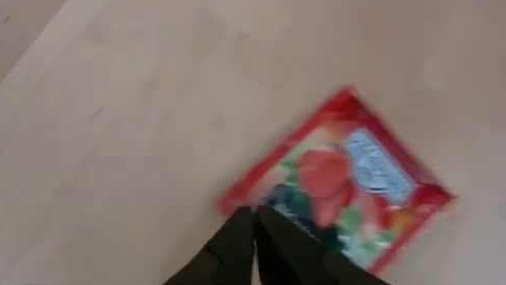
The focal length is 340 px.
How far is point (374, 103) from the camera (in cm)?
14.1
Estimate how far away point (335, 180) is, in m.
0.130
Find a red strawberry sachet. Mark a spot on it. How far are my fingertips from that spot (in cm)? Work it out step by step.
Where the fingertips would meet: pixel (243, 221), depth ≈ 11.0 cm
Red strawberry sachet: pixel (340, 179), depth ≈ 13.0 cm
Ahead = object depth − fingertip depth = 13.0 − 11.0 = 2.0 cm
Right of the fingertips ≈ 4.0 cm
Down from the fingertips ≈ -1.3 cm
Straight-line distance = √(ahead² + right² + down²) = √(2.0² + 4.0² + (-1.3)²) = 4.7 cm
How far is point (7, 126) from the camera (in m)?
0.124
